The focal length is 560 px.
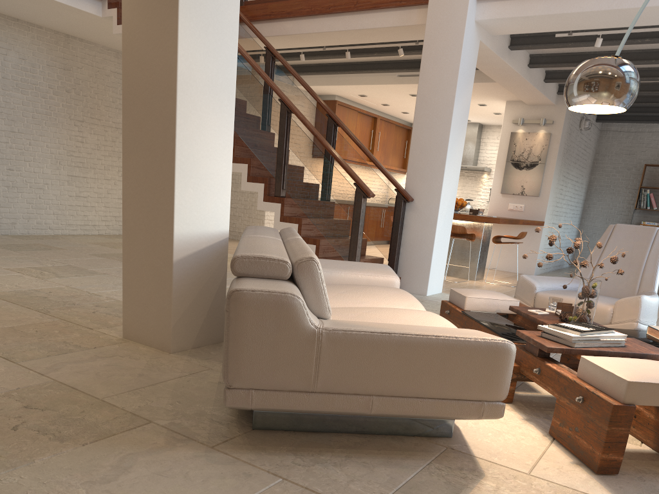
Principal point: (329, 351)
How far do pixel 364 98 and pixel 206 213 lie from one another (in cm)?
837

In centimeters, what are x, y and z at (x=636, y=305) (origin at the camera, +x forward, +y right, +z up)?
(389, 213, 32)

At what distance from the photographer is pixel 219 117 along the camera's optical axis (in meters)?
3.22

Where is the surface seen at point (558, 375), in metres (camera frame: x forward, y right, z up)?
(2.60, 1.06, -0.11)

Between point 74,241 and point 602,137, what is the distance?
1043 cm

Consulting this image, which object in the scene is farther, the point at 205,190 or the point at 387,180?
the point at 387,180

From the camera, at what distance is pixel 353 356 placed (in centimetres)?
208

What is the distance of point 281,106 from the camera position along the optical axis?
5.83m

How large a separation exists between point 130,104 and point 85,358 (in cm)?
144

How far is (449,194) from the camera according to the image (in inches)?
246

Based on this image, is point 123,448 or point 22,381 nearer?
point 123,448

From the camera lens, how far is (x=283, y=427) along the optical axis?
94.6 inches

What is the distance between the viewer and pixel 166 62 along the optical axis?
2.94 m

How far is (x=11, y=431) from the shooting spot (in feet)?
7.08

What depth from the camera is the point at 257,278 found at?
87.5 inches

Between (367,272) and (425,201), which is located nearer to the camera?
(367,272)

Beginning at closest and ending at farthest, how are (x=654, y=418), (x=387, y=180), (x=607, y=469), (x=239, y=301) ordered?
(x=239, y=301)
(x=607, y=469)
(x=654, y=418)
(x=387, y=180)

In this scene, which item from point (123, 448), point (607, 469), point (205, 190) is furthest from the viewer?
point (205, 190)

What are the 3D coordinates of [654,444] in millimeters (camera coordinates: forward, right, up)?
(2597, 1503, -429)

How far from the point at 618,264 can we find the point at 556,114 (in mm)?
5589

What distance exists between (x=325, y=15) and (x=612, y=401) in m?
6.22

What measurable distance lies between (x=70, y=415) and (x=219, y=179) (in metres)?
1.67

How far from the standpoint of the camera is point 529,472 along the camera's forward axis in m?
2.26
